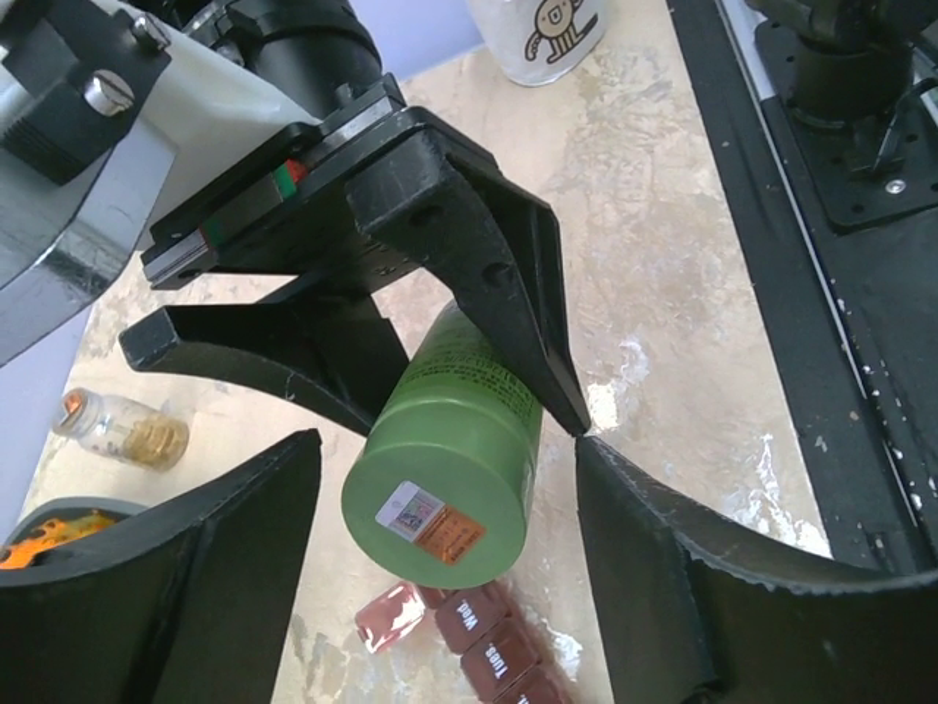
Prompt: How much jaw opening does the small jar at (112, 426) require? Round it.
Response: 0.05m

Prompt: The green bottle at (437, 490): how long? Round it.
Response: 0.07m

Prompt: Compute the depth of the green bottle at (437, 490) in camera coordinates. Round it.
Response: 0.14m

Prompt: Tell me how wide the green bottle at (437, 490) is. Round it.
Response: 0.05m

